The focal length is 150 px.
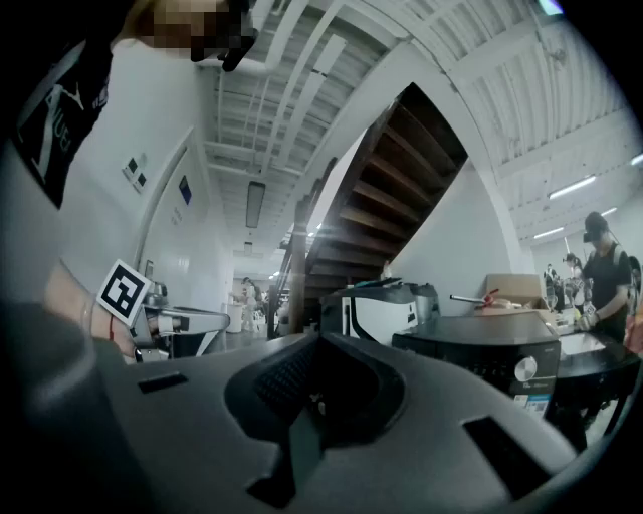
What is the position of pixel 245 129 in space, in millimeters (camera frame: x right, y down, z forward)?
(-749, -1275, 1110)

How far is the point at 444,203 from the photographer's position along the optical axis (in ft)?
5.098

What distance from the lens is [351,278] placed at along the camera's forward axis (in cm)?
214.8

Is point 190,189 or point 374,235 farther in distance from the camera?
point 374,235

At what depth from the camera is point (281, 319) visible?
2116mm

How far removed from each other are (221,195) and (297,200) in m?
1.328

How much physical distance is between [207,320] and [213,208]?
2466 mm

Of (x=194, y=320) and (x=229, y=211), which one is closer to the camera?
(x=194, y=320)

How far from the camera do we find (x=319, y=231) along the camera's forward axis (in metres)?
1.626

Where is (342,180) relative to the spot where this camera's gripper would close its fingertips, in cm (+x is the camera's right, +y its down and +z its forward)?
(19.4, -80.9, 123.2)

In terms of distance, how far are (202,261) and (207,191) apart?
957mm

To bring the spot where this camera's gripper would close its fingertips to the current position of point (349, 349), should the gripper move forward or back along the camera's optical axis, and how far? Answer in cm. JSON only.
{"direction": "back", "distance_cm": 2.4}

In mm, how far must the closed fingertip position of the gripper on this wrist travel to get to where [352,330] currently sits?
934

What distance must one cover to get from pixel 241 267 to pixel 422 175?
5586mm

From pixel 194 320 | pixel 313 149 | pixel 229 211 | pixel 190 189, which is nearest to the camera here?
pixel 194 320

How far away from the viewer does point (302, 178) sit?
1.778 metres

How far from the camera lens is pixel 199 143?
3.118 ft

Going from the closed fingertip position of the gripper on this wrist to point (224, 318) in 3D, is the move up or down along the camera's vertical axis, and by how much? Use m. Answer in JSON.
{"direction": "down", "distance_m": 0.035}

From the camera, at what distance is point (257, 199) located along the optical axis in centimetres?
187.8

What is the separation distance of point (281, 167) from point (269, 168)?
46.3cm

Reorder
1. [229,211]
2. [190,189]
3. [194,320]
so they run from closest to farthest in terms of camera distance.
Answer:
[194,320], [190,189], [229,211]

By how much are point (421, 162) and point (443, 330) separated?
155.1 centimetres

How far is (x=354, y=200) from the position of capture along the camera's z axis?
1433 millimetres

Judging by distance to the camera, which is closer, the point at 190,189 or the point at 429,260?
the point at 190,189

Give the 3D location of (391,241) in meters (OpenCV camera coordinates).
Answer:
(0.991, -0.259, 2.057)

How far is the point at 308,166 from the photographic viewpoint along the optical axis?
1.502m

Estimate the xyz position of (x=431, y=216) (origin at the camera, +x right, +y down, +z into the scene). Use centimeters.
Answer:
(143.5, -56.8, 170.2)
